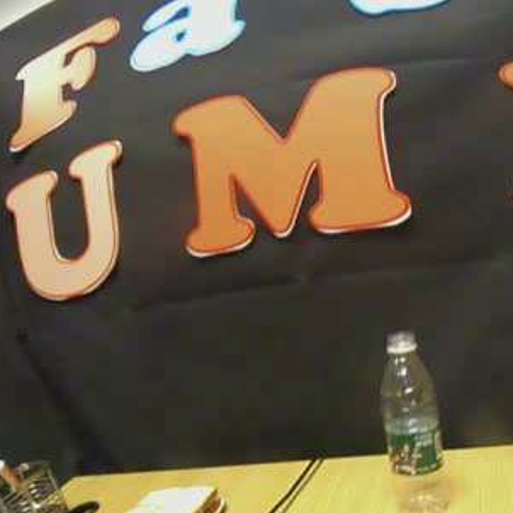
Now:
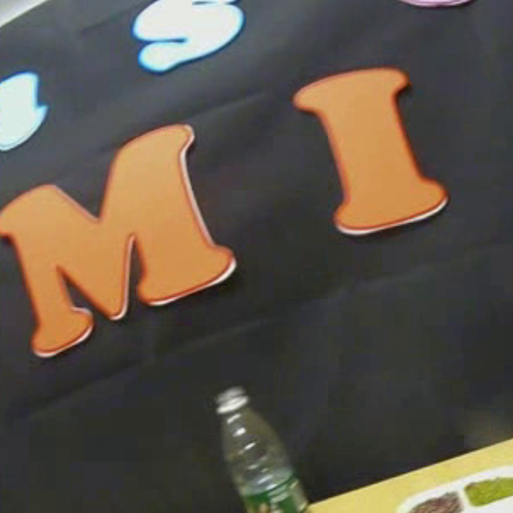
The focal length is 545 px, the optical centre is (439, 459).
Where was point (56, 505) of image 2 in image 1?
[165, 403]
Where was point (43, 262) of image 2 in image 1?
[217, 167]
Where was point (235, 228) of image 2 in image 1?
[417, 178]
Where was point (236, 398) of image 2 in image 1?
[405, 342]
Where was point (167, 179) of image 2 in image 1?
[361, 117]
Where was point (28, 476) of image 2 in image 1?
[142, 370]
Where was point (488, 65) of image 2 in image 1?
out of view
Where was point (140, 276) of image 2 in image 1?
[314, 201]
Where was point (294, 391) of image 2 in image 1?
[437, 344]
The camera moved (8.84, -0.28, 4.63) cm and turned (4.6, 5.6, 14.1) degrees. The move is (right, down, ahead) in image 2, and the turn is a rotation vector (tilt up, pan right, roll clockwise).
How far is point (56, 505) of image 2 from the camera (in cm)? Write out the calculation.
In image 1: (165, 403)
Lens distortion: too large to triangulate
Depth by eye ~ 73.7 cm
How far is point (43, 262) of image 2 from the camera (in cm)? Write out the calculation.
In image 1: (217, 167)
Lens distortion: too large to triangulate
Depth by eye ~ 60.4 cm
